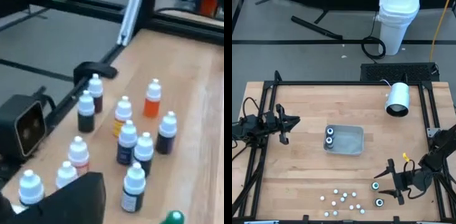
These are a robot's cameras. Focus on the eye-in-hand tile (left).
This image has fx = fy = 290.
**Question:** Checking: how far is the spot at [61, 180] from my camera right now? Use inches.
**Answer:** The depth is 9.1 in.

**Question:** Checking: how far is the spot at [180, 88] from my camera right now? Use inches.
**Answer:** The depth is 17.2 in.

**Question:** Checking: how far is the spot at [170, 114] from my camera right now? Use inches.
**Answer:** The depth is 11.5 in.

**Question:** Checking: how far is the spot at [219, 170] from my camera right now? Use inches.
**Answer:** The depth is 11.7 in.

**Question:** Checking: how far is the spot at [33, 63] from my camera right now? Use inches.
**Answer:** The depth is 88.1 in.

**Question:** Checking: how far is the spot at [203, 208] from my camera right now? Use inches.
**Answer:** The depth is 10.1 in.

